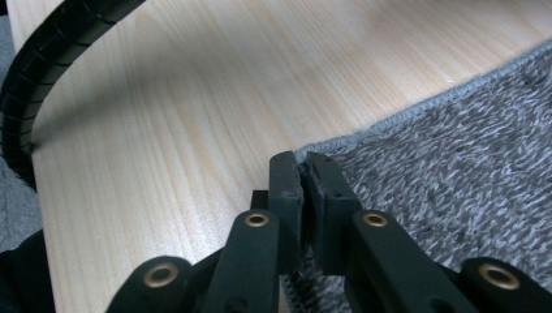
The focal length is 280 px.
Q: Seen from the camera, which is farther off, the cloth @ (457, 171) or pixel (59, 181)? Answer in a sentence.
A: Depth comparison of the cloth @ (457, 171) and pixel (59, 181): the farther is pixel (59, 181).
Q: depth from camera for pixel (487, 196)
Answer in a sentence.
A: The z-distance from the camera to pixel (487, 196) is 94 mm.
Q: From where this photo was taken, how far away is pixel (464, 13)? Answer in a sentence.
A: The estimated depth of pixel (464, 13) from the camera is 158 mm.
Q: Looking at this photo, is pixel (175, 44) or pixel (522, 123) farther from where the picture was taken? Answer in a sentence.
A: Ranking pixel (175, 44) and pixel (522, 123) by depth, the farther comes out as pixel (175, 44).
Q: Say the depth of pixel (274, 18). Answer in a sentence.
A: The range from the camera to pixel (274, 18) is 161 mm.
